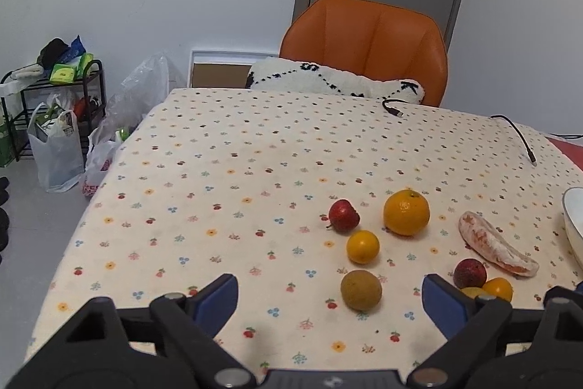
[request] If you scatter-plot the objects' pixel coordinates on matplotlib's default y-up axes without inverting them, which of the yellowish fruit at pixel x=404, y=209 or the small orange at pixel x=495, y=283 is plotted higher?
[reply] the small orange
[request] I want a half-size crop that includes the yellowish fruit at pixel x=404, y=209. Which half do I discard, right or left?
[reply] left
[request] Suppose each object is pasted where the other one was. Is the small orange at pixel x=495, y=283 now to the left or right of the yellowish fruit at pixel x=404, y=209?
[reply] left
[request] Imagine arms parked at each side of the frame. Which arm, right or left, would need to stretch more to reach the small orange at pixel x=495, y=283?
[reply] left
